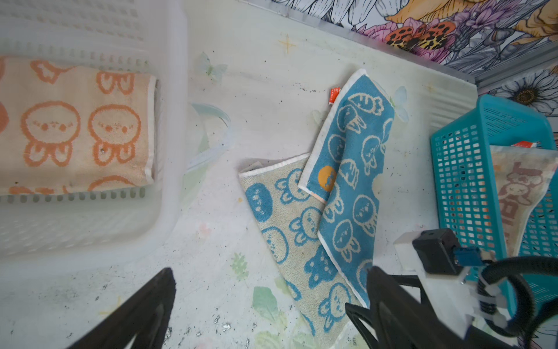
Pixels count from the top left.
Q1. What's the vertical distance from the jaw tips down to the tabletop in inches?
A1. 7.4

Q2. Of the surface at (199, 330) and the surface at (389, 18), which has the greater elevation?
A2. surface at (389, 18)

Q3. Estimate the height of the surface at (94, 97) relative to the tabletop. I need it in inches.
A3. 1.1

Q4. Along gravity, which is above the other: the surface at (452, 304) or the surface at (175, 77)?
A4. surface at (452, 304)

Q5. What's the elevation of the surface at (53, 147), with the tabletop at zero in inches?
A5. 0.8

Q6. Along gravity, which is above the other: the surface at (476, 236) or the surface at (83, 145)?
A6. surface at (476, 236)

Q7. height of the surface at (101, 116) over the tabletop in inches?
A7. 1.1

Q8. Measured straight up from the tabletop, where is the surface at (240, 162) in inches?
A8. 0.0

